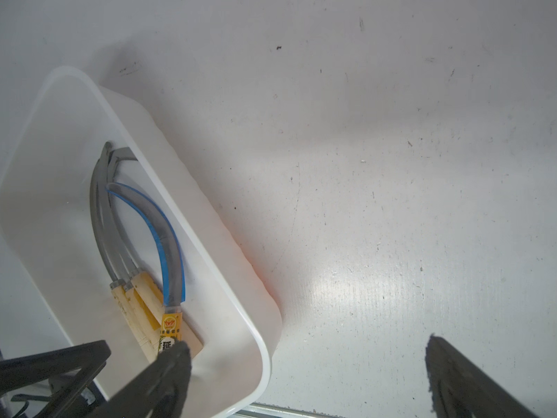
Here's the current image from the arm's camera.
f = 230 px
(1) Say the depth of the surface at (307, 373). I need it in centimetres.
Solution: 26.3 cm.
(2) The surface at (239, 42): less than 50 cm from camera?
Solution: Yes.
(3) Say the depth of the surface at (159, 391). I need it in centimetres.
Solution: 7.5 cm.
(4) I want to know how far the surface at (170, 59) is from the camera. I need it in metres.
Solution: 0.260 m.
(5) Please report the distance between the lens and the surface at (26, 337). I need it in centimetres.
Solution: 44.3 cm.
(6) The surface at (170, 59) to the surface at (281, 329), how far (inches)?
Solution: 11.8 in.
